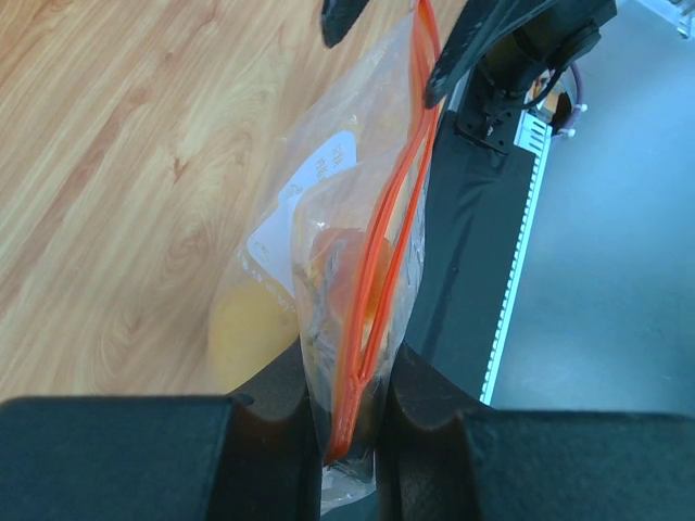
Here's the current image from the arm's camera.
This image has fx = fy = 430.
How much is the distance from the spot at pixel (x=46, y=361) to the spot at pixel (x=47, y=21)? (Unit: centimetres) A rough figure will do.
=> Around 29 cm
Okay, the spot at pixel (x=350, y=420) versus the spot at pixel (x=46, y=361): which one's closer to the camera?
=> The spot at pixel (x=350, y=420)
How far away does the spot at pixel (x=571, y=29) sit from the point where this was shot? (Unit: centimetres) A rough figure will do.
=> Around 36 cm
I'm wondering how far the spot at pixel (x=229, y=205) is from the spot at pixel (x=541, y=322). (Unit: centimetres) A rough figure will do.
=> Around 33 cm
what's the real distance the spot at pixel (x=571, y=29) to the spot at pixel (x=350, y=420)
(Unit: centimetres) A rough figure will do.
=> Around 41 cm
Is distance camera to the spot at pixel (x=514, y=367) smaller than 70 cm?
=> Yes
